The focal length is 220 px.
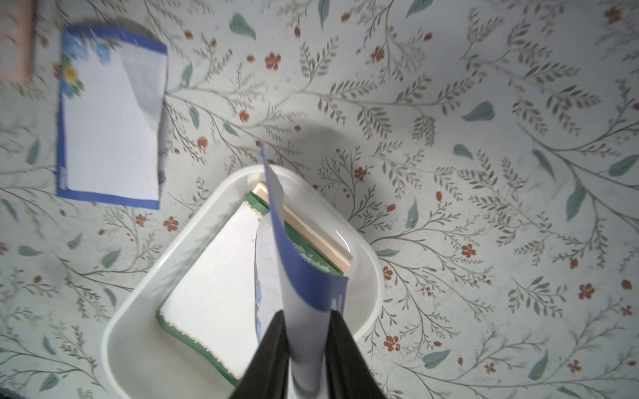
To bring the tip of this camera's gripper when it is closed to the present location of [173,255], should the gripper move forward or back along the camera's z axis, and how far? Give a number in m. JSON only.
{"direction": "forward", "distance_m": 0.100}

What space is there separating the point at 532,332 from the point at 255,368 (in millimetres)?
331

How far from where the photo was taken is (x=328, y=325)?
88 millimetres

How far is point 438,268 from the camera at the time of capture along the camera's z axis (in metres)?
0.246

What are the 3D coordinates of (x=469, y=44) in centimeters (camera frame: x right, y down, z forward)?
(16.0, -14.1, 22.4)

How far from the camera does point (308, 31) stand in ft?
0.754

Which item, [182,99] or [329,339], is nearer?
[329,339]

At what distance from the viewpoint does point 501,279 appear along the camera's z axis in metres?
0.243

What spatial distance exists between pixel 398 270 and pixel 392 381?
0.124 meters

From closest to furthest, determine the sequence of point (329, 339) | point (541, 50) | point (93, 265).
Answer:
1. point (329, 339)
2. point (541, 50)
3. point (93, 265)

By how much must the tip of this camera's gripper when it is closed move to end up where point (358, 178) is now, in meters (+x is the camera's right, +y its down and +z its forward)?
(0.052, -0.068, 0.146)

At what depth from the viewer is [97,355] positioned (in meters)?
0.274

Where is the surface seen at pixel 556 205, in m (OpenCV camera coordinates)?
(0.258, 0.009, 0.233)

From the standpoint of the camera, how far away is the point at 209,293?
246mm

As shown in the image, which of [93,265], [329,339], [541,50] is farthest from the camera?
[93,265]

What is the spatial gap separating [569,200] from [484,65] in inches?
6.23

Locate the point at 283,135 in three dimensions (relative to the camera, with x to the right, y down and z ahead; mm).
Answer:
(-29, -60, 241)

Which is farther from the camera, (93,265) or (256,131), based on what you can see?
(93,265)

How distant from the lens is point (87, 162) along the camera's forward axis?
0.811 ft

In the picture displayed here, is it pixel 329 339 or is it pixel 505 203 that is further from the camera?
pixel 505 203

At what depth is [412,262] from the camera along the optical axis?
0.246m

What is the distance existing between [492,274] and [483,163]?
11.4 cm

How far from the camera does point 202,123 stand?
0.243m

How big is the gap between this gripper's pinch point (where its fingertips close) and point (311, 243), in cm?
14.6

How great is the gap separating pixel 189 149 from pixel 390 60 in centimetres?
23.0

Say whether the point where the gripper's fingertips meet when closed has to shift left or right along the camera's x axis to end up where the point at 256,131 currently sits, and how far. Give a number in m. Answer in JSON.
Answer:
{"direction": "left", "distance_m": 0.059}

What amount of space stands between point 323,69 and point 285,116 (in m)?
0.060
